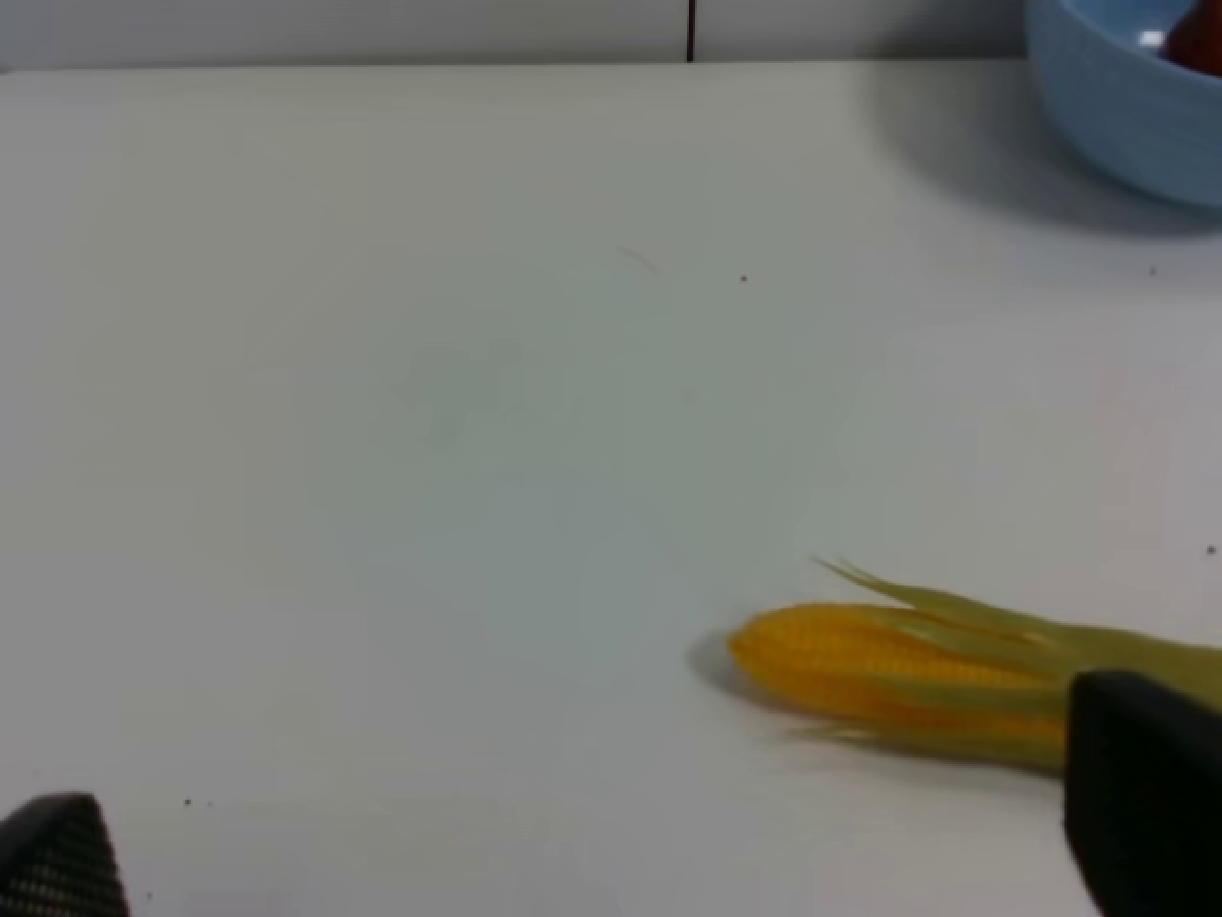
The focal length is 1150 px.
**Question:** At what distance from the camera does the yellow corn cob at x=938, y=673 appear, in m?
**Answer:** 0.391

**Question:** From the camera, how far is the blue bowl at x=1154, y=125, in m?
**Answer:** 0.540

